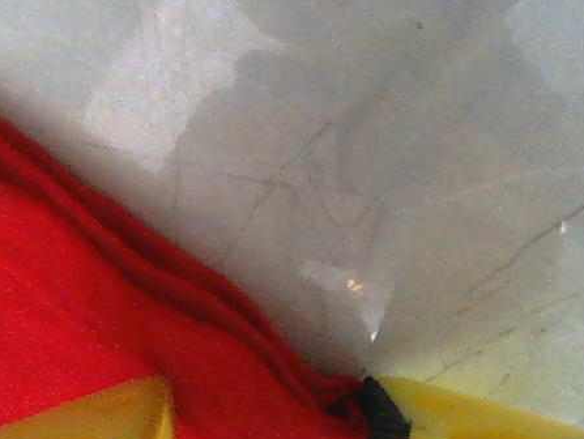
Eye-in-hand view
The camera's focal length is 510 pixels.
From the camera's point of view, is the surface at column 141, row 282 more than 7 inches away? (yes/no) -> No
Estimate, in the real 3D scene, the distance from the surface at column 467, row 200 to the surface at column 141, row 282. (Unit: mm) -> 51 millimeters
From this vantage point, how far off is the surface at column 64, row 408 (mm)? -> 75 millimeters
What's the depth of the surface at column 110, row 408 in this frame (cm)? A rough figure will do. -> 8 centimeters
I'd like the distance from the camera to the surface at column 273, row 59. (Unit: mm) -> 66 millimeters
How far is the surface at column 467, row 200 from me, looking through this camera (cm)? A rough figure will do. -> 7 centimeters
